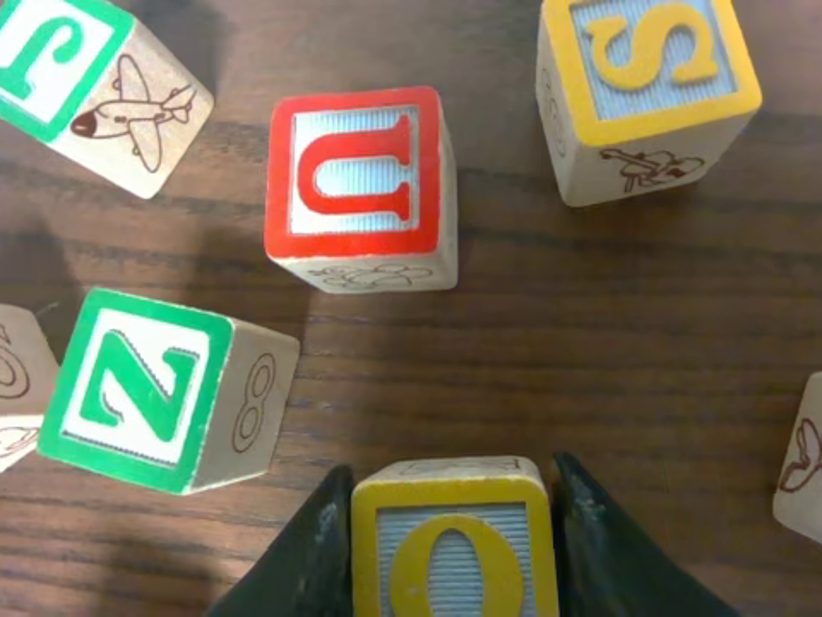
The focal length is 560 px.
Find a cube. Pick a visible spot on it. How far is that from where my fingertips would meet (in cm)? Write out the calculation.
Where the fingertips would meet: at (436, 510), depth ~ 9.5 cm
Cube: at (163, 419), depth ~ 9.1 cm
Forward = object depth - fingertip depth = 9.1 - 9.5 = -0.4 cm
Right of the fingertips ~ -4.5 cm
Down from the fingertips ~ -1.6 cm
Total distance = sqrt(forward**2 + right**2 + down**2) = sqrt((-0.4)**2 + (-4.5)**2 + (-1.6)**2) = 4.8 cm
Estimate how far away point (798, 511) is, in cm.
9.4
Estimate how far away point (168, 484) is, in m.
0.089
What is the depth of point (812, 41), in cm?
12.0
